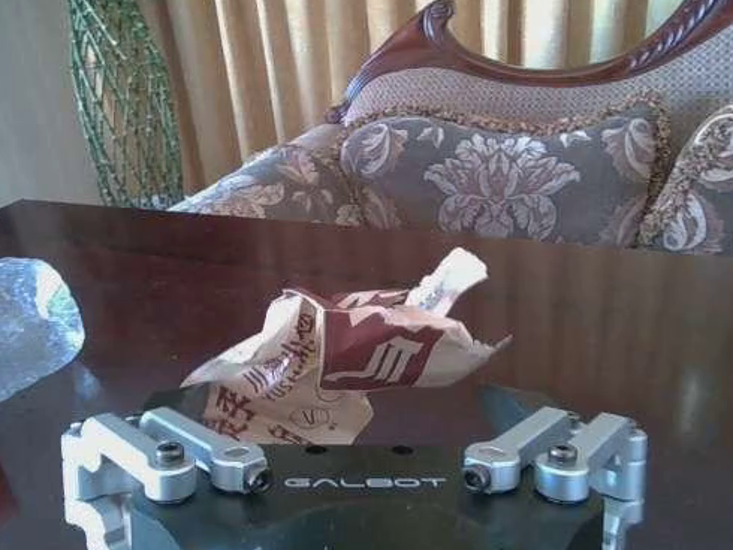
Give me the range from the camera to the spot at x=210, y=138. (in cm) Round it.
approximately 257 cm
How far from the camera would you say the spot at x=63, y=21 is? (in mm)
approximately 2401 mm
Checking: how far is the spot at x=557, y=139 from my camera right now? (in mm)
approximately 1265 mm
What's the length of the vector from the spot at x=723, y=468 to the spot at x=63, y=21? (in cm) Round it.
approximately 287 cm
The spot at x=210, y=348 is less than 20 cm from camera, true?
no
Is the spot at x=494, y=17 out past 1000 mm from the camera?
yes
